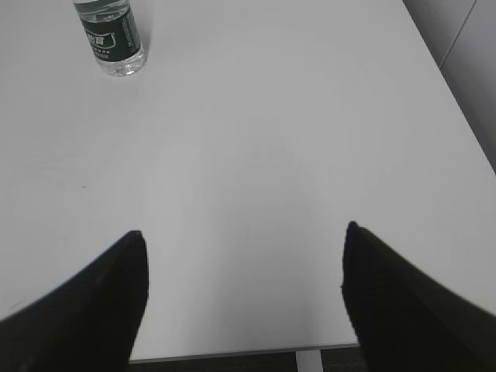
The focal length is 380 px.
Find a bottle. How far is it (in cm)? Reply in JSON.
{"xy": [107, 19], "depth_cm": 41.7}
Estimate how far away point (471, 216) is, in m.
0.379
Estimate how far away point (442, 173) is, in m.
0.409
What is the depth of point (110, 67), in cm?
46.6
